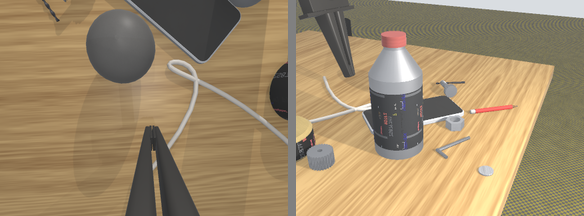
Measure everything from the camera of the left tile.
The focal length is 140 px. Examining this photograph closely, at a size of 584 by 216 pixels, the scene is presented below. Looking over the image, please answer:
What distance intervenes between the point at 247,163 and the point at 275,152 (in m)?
0.043

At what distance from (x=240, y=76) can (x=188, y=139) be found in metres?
0.107

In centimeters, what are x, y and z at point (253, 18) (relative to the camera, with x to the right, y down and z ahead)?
(13.6, -11.2, 17.3)

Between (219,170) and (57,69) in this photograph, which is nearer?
(57,69)

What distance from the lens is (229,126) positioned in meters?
0.189

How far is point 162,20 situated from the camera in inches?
6.34

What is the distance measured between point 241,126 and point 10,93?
30.3 centimetres

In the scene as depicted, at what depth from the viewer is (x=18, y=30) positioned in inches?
6.44

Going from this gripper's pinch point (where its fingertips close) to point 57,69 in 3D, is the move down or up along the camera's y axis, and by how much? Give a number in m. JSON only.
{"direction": "up", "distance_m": 0.074}

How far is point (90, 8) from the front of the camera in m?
0.164

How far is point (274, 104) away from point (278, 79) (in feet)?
0.104

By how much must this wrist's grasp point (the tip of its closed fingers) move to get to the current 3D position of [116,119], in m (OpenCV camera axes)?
(-0.045, -0.011, 0.028)

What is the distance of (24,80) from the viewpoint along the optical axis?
17.1 cm

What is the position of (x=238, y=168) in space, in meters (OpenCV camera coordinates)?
(0.135, 0.085, 0.197)

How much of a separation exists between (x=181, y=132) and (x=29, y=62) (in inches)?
8.31

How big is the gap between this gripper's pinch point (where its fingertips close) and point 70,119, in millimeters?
107

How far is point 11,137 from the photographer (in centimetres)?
17.8

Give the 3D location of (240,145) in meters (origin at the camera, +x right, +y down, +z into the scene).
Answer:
(0.135, 0.052, 0.193)

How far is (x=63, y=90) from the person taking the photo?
0.571ft

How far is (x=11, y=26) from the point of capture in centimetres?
16.3

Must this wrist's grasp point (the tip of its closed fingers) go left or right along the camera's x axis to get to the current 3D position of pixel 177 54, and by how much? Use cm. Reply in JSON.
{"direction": "right", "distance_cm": 3.3}

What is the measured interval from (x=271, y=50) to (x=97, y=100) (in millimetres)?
233

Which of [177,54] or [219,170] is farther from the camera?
[219,170]

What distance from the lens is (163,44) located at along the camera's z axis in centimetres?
17.2
